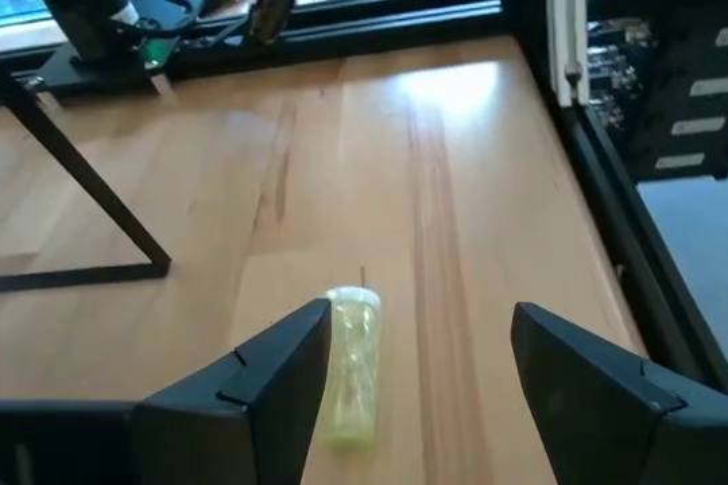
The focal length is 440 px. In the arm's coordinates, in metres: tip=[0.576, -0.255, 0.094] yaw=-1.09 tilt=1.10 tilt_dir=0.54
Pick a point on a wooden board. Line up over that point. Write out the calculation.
Wooden board: pixel (363, 170)
Spot straight below the gripper: (435, 440)
Gap right in the image ≈ -0.033 m
Gap up in the image ≈ 0.165 m
Image right, in the arm's axes = (cos(yaw), sin(yaw)) = (cos(-1.09), sin(-1.09)) = (0.462, -0.887)
Image up, in the arm's axes = (-sin(yaw), cos(yaw)) = (0.887, 0.462)
Move = gap right * image right + gap up * image up = -0.033 * (0.462, -0.887) + 0.165 * (0.887, 0.462) = (0.131, 0.106) m
New position = tip + move = (0.576, -0.255) + (0.131, 0.106) = (0.707, -0.149) m
Distance to move = sqrt(0.131^2 + 0.106^2) = 0.169 m
Lined up before the move (within 0.02 m)? 0.169 >= 0.02, so no
